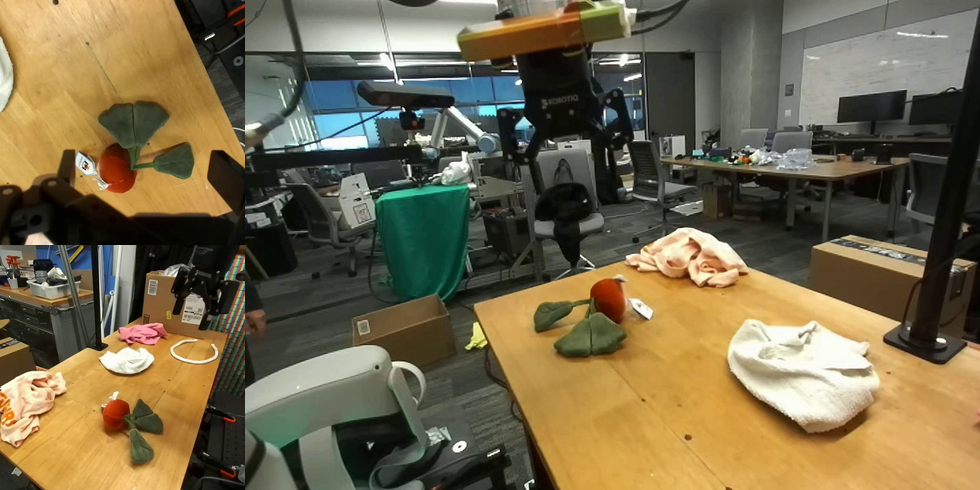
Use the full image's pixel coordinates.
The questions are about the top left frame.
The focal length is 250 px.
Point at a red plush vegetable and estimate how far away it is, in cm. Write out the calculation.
Location: (117, 170)
Endpoints: (106, 148), (126, 191)
Span in the image = √((126 − 106)² + (191 − 148)²) = 47 px
Real span ≈ 8.2 cm
Distance from the camera = focal length × real span / span in the image = 250 × 8.2 / 47 = 43.6 cm
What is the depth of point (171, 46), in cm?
39.2
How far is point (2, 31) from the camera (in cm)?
40.5
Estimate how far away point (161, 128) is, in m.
0.452
